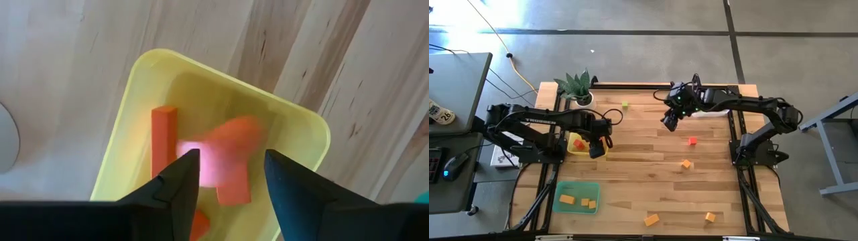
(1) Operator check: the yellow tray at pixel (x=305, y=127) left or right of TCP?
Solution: right
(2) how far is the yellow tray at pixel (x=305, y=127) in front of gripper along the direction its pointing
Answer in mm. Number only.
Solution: 86
